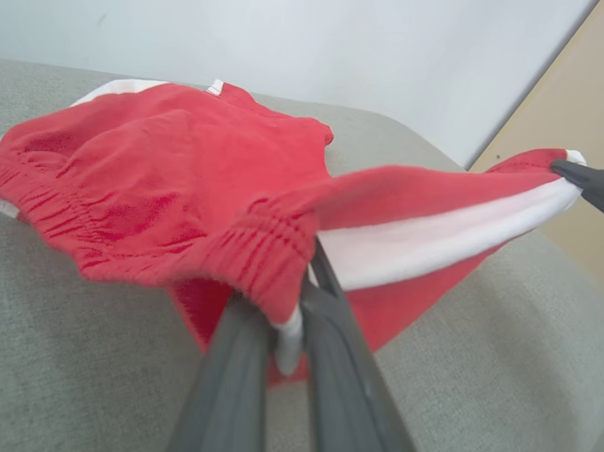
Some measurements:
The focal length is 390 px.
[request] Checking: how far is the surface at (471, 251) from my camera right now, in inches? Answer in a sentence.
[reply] The estimated depth of the surface at (471, 251) from the camera is 7.0 inches.
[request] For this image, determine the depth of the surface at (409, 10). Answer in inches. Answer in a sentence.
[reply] The surface at (409, 10) has a depth from the camera of 31.2 inches.
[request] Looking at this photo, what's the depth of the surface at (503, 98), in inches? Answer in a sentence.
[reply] The camera sees the surface at (503, 98) at a depth of 50.2 inches.
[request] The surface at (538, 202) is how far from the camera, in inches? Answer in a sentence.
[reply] Relative to the camera, the surface at (538, 202) sits at a depth of 9.7 inches.
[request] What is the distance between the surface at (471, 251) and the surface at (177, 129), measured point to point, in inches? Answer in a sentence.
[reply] The surface at (471, 251) and the surface at (177, 129) are 7.5 inches apart.
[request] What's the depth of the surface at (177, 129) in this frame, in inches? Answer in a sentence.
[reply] The z-distance from the camera to the surface at (177, 129) is 9.9 inches.
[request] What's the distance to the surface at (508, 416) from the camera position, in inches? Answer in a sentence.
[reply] In camera coordinates, the surface at (508, 416) has a depth of 10.4 inches.
